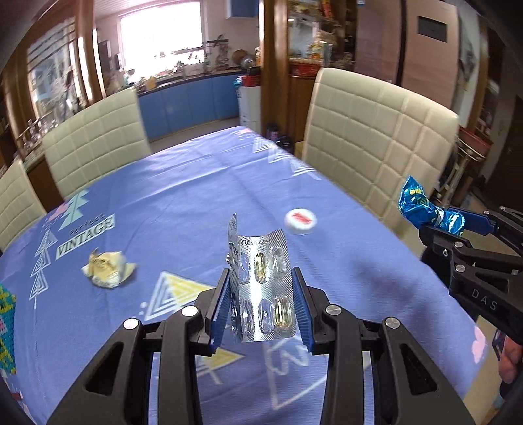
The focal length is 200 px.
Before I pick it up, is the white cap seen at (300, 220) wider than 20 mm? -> yes
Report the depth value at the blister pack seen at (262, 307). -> 117 mm
